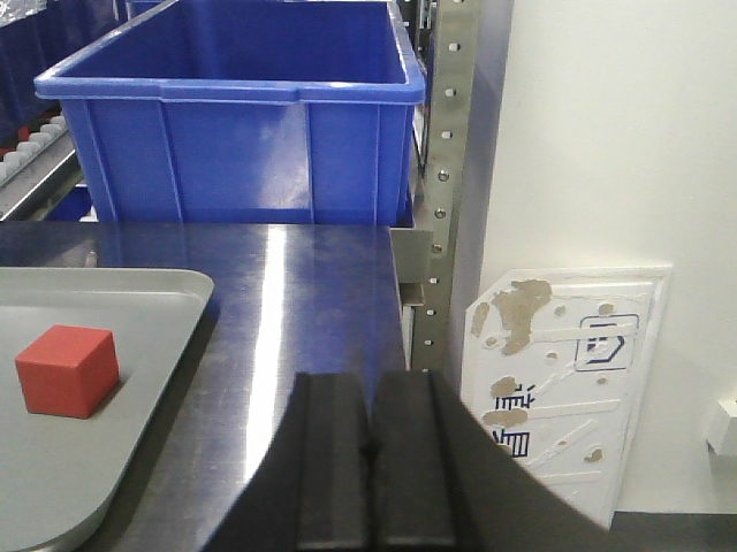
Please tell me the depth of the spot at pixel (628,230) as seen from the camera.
81.9 centimetres
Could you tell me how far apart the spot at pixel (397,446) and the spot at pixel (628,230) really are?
82.0 centimetres
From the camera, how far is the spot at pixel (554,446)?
92.5 centimetres
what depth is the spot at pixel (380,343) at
39.1 centimetres
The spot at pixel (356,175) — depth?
56.5 centimetres
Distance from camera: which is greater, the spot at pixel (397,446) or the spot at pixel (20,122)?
The spot at pixel (20,122)
